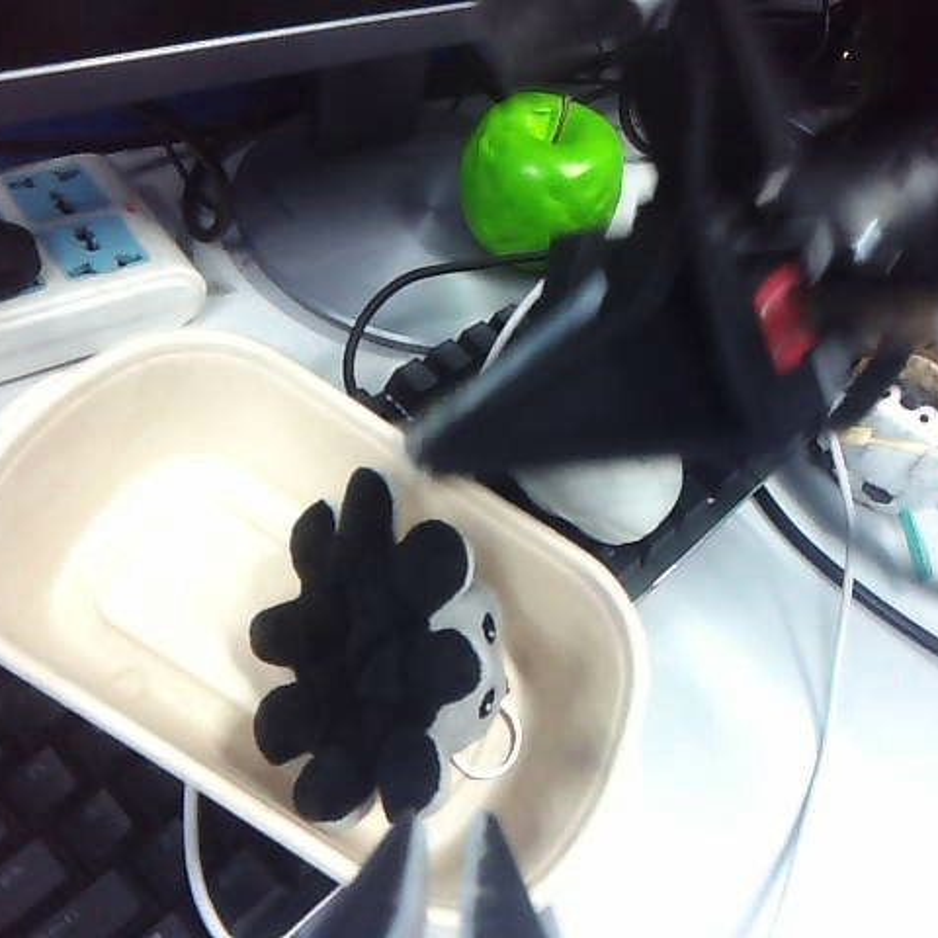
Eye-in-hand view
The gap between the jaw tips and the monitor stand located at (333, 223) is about 39.9 cm.
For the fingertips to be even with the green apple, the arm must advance 35.8 cm.
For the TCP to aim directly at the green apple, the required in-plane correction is 0.9 cm to the right and 0.7 cm up.
